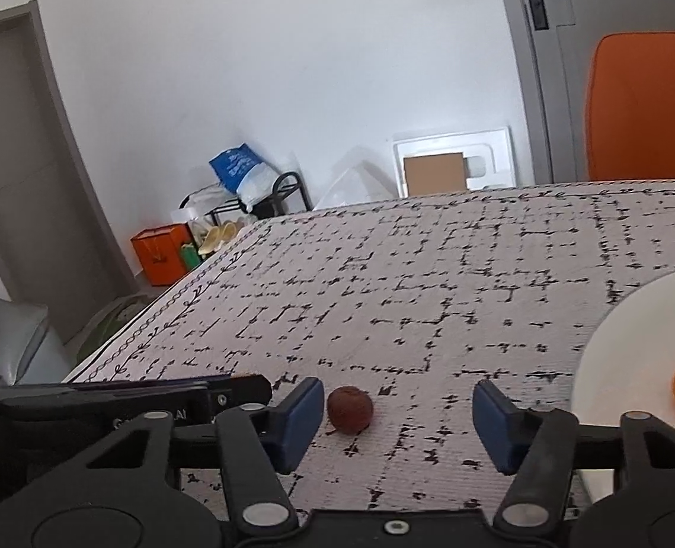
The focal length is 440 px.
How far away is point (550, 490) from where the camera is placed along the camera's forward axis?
0.190 ft

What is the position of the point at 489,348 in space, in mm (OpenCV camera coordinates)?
(88, 44, 245)

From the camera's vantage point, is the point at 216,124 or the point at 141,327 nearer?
the point at 141,327

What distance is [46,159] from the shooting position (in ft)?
7.242

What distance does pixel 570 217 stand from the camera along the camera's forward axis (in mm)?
344

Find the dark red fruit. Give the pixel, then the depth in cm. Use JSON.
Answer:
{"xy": [350, 409], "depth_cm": 22.0}

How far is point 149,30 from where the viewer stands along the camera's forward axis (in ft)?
6.225

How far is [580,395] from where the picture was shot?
148 millimetres

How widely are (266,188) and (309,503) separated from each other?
1.831m

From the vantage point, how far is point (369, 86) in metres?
1.670

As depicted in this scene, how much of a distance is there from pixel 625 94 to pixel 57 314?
2.842 meters

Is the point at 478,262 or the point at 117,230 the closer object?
the point at 478,262

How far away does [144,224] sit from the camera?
102.56 inches

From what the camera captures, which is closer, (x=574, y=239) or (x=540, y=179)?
(x=574, y=239)

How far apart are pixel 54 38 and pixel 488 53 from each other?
2534mm

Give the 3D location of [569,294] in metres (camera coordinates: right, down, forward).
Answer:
(0.149, 0.013, 0.258)

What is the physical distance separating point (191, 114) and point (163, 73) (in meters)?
0.282

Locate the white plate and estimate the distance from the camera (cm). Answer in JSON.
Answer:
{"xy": [651, 317], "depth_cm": 17.7}

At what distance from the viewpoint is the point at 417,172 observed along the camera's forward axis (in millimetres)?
1709
